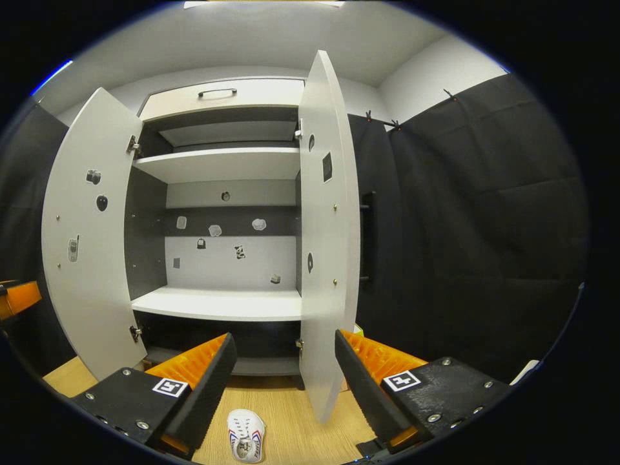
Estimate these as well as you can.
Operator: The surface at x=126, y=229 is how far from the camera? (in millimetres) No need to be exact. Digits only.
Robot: 412
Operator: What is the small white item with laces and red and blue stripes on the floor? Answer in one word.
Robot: Shoe
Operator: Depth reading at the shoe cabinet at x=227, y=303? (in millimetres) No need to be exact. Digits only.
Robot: 538
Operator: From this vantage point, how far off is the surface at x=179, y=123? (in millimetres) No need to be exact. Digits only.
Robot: 506
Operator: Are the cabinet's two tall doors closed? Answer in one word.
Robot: Open
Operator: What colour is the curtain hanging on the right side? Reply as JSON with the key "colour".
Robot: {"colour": "black"}
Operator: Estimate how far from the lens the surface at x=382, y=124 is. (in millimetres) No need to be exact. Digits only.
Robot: 1193
